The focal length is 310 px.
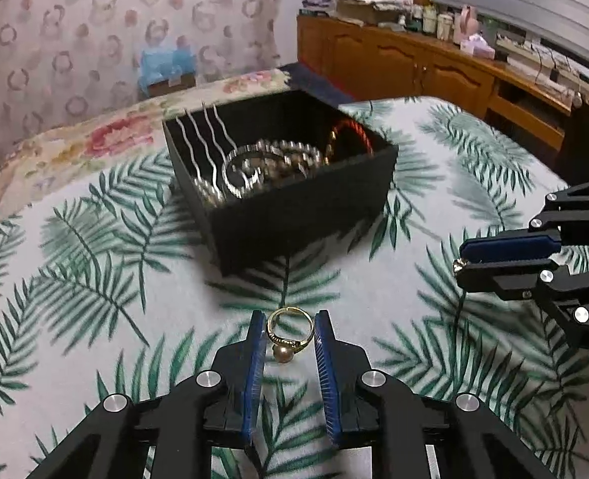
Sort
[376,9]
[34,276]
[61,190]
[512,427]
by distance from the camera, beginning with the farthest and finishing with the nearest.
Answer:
[376,9]
[61,190]
[34,276]
[512,427]

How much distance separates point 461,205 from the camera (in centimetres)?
23.6

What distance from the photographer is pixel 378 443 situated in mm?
60

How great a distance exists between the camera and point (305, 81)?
1230mm

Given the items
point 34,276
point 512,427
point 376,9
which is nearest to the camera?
point 512,427

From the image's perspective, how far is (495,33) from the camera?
1080 millimetres

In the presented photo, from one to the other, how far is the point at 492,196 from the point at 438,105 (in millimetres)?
217

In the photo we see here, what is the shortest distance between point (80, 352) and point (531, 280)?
245 millimetres

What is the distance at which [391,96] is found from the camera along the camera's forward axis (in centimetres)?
150.4

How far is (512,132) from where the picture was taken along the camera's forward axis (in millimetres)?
1106

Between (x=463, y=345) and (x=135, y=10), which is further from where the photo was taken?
(x=135, y=10)

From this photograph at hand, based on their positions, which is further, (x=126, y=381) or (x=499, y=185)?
(x=499, y=185)

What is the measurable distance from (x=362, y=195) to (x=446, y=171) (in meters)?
0.132

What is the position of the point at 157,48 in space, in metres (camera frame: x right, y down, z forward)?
(-0.862, -1.214, 1.545)

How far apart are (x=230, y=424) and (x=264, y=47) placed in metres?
2.276

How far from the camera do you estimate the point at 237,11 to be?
160.1 cm

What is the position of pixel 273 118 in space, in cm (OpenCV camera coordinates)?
(-1.9, -10.8, 26.2)

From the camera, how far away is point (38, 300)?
16.3 centimetres

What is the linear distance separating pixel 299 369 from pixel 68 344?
141mm

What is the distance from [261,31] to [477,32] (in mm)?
1388

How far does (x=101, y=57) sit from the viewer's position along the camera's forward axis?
136.5 centimetres

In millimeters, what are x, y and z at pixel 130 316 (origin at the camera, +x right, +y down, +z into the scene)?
(-98, 45, 162)

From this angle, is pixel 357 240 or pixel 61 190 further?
pixel 61 190
